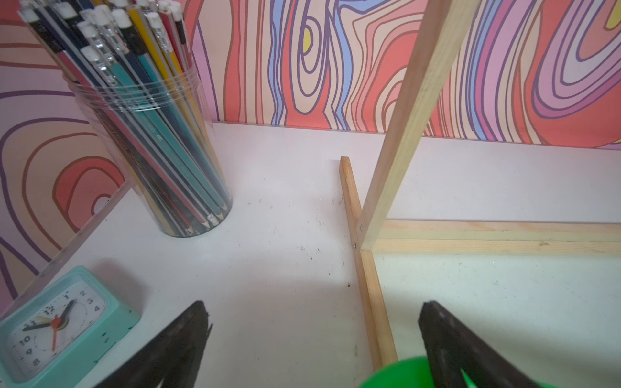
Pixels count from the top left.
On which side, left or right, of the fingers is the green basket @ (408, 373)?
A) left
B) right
B)

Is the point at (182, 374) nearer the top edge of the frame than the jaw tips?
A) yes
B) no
B)

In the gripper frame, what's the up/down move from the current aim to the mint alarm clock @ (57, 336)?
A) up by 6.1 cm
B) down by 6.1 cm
B)

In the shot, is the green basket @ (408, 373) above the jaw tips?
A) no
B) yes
A)

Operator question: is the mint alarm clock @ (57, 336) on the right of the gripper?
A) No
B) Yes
A)

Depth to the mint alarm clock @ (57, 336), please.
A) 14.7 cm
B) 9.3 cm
A)

